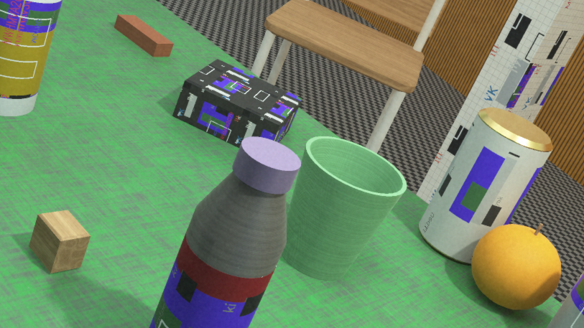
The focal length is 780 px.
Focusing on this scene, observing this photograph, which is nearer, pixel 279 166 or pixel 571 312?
pixel 279 166

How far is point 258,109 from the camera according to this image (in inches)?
26.99

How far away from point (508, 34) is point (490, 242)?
1559 mm

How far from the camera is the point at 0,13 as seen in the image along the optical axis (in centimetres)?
54.7

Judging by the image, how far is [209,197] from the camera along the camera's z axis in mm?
376

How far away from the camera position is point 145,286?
0.47 m

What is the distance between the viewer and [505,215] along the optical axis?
638 mm

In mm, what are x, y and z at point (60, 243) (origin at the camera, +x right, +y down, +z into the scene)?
(-130, 45, 441)

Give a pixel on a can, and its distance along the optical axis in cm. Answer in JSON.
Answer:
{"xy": [484, 182], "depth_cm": 62.3}

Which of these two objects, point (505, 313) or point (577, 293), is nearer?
point (577, 293)

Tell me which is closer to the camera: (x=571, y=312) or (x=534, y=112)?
(x=571, y=312)

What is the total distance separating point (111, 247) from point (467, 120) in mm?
1768

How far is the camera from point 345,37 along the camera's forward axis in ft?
7.25

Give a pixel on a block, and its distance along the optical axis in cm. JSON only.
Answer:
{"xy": [59, 241], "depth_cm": 44.1}

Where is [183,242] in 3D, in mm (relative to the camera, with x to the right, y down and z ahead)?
(-53, 38, 385)

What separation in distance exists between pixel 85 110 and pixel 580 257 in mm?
2387

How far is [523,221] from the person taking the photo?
2.78 m

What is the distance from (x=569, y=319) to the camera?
0.55 meters

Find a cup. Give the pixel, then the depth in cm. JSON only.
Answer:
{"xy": [337, 206], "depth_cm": 51.8}
